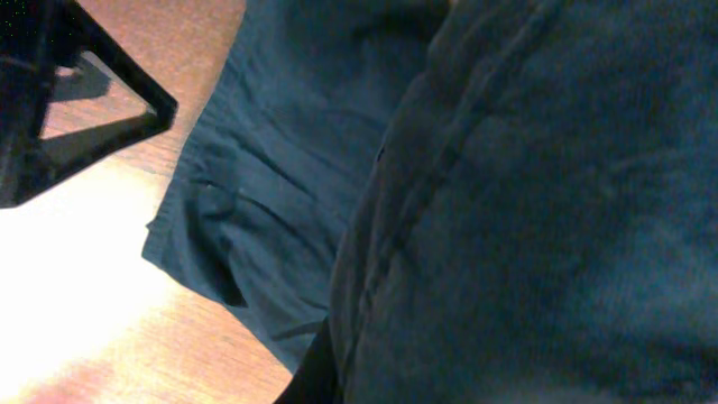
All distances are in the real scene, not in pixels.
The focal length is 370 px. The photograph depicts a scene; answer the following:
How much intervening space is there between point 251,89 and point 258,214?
0.093m

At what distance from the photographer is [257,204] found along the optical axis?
0.898 feet

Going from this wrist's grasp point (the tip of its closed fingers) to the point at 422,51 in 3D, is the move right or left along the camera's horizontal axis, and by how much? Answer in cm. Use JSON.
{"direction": "right", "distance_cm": 4.4}

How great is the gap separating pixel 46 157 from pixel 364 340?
11.5 centimetres

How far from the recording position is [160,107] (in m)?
0.158

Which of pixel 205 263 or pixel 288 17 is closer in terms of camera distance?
pixel 288 17

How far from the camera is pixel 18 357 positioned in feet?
1.024

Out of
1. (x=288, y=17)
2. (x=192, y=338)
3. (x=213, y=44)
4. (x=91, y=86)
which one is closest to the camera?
(x=91, y=86)

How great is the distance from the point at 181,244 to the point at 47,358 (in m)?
0.172

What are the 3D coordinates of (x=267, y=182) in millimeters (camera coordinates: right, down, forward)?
(-65, -14, 269)

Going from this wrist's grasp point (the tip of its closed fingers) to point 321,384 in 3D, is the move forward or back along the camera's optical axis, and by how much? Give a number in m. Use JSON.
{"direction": "back", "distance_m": 0.035}

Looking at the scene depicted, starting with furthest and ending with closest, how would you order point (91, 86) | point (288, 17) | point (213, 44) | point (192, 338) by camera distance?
point (192, 338)
point (213, 44)
point (288, 17)
point (91, 86)

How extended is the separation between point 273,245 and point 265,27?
0.156 metres

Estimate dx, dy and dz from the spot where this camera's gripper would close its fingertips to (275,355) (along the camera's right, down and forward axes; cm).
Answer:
(-6.1, 8.4, 18.4)

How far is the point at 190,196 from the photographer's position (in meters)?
0.275

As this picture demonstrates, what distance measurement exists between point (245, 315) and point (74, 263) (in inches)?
6.03

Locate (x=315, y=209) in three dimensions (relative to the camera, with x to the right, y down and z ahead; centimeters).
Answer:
(-2.9, 0.6, 26.7)

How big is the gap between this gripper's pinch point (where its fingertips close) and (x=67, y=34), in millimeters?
115

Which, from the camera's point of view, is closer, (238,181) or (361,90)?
(361,90)

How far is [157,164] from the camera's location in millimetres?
283

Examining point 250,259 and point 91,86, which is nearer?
point 91,86

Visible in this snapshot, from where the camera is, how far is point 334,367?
2.57 inches

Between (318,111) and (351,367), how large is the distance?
0.718ft

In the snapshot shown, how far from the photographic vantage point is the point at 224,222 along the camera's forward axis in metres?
0.274

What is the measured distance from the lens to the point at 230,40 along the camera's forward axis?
269 mm

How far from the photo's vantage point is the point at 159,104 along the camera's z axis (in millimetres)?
157

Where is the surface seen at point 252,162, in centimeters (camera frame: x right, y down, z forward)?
(-7.6, -2.9, 26.9)
